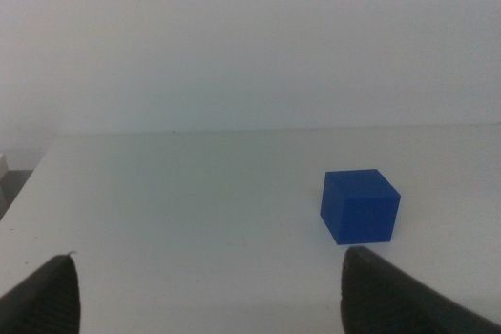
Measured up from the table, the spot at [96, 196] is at 0.0 inches.
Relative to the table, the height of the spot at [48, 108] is 1.7 inches.
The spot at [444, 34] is 5.1 inches above the table.
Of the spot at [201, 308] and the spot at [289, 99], the spot at [201, 308] is lower.
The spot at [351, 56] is 4.1 inches above the table.
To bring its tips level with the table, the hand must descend 6.8 inches.
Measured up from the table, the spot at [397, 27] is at 5.5 inches.
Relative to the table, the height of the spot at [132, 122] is 0.7 inches.
